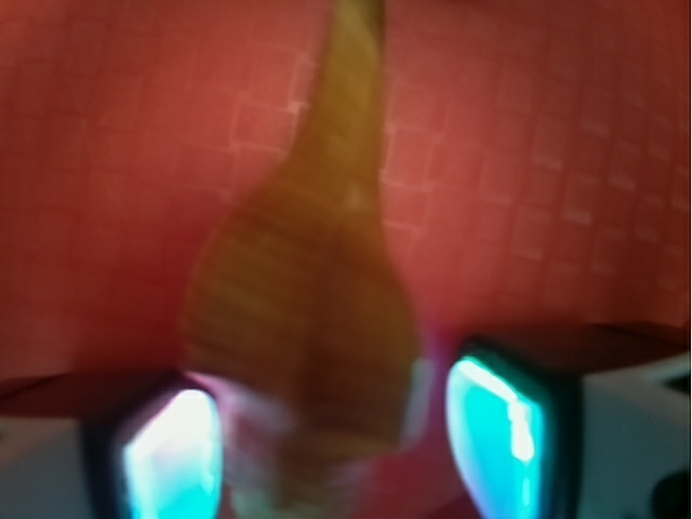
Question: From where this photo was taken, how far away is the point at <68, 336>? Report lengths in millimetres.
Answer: 69 mm

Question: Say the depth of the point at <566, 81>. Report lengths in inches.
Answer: 2.9 in

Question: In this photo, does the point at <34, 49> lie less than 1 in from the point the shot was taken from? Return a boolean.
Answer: false

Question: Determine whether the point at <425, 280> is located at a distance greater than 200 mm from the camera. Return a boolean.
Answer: false

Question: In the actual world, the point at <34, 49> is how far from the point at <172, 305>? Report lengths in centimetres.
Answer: 5.9 cm

